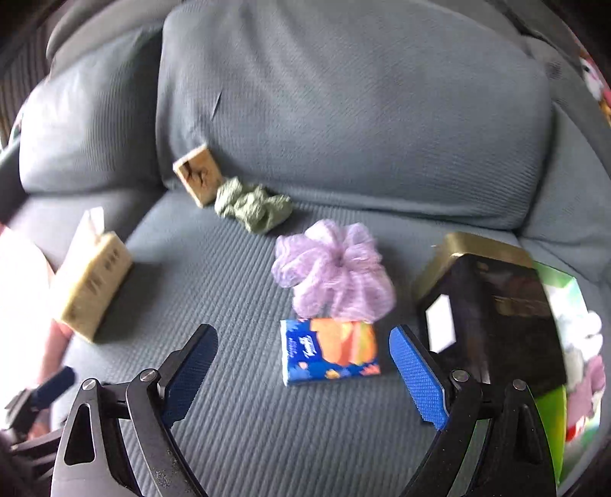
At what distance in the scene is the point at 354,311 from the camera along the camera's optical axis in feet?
0.613

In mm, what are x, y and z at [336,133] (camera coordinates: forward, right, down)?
(243, 37, -146)

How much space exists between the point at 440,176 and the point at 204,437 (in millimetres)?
375

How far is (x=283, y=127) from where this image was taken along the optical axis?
252 millimetres

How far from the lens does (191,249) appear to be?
27.7cm

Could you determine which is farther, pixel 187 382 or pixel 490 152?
pixel 490 152

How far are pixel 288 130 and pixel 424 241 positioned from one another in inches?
9.08

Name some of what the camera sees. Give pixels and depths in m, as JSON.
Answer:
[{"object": "grey sofa seat", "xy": [244, 420], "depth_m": 0.161}, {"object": "blue tissue pack", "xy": [330, 350], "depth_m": 0.179}]

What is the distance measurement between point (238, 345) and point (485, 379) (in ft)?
0.668

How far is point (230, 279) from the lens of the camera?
25.1 centimetres

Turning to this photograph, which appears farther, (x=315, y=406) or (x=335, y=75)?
(x=335, y=75)

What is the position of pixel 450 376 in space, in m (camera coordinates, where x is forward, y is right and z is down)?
(0.067, 0.054, 0.042)

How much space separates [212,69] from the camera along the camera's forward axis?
21.2cm

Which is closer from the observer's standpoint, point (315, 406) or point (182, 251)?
point (315, 406)

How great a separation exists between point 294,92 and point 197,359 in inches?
10.85

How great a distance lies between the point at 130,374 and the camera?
17.0 centimetres

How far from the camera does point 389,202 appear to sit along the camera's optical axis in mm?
289

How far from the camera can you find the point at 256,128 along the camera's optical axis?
0.257m
